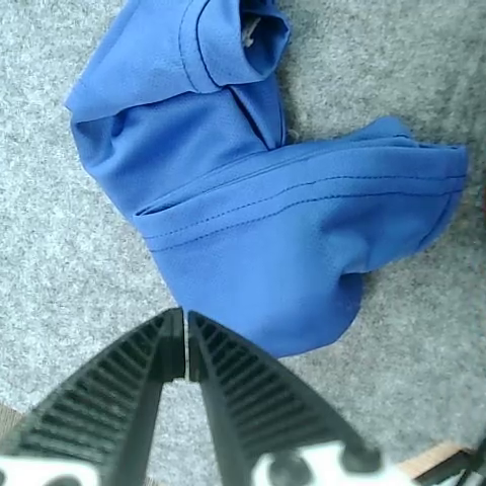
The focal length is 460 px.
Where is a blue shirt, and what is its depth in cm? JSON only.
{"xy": [271, 224], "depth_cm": 18.3}
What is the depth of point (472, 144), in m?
0.202
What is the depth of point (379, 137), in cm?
18.5
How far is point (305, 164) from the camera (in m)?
0.177
